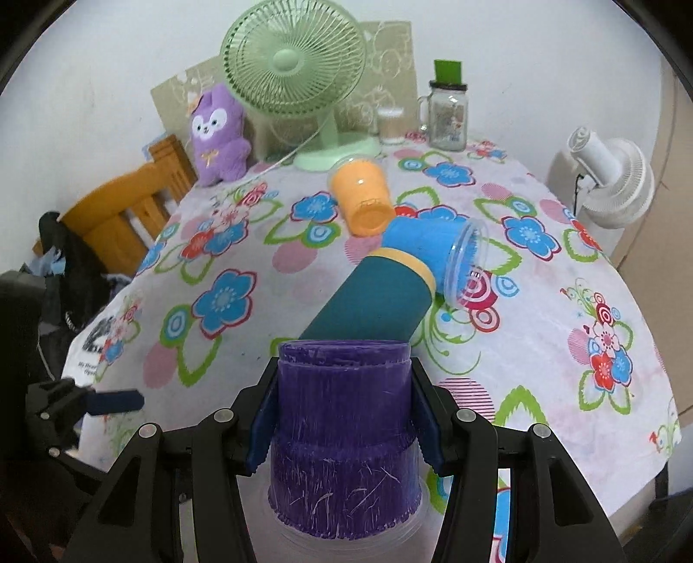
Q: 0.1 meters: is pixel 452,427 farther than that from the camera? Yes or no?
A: No
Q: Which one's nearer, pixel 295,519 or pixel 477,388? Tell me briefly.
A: Pixel 295,519 is nearer.
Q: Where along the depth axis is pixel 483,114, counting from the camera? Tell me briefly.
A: Maybe 0.477 meters.
